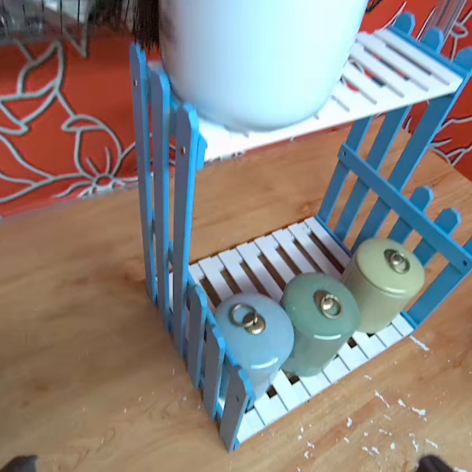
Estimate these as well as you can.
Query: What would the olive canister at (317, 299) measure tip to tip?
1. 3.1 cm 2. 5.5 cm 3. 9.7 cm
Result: 3
